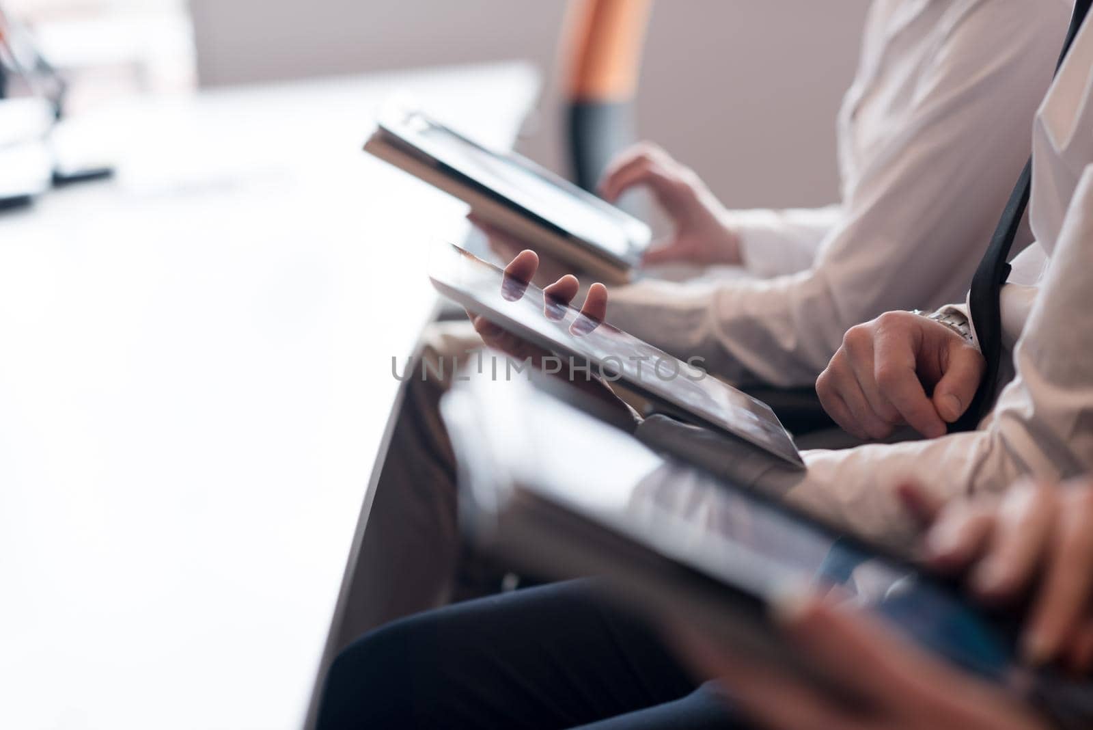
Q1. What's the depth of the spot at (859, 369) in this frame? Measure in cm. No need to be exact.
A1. Roughly 89 cm.

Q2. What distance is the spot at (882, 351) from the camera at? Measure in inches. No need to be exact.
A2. Roughly 35 in.

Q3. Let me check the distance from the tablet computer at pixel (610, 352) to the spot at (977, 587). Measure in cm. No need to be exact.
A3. Roughly 27 cm.

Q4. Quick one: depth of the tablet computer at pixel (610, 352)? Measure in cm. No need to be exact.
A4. Roughly 81 cm.

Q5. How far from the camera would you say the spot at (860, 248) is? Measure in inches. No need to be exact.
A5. Roughly 47 in.

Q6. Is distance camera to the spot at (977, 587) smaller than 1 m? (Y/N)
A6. Y.

